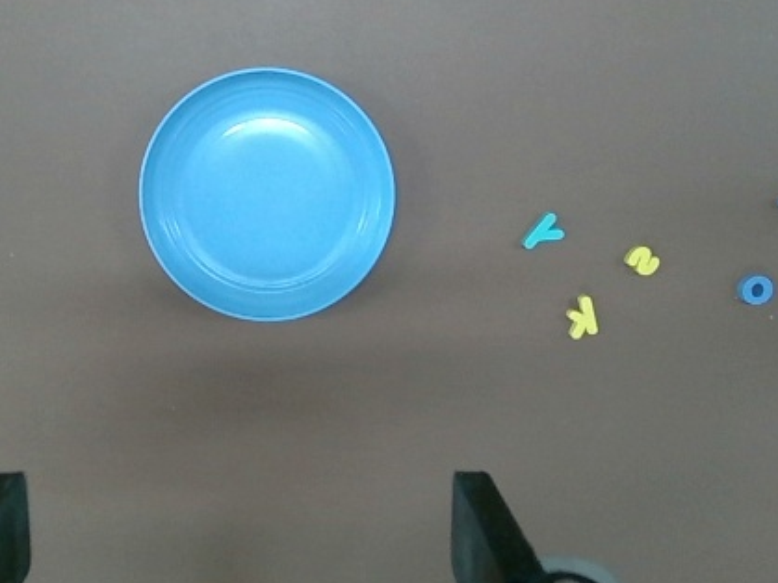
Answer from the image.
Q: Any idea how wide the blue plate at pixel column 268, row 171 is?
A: 19.7 cm
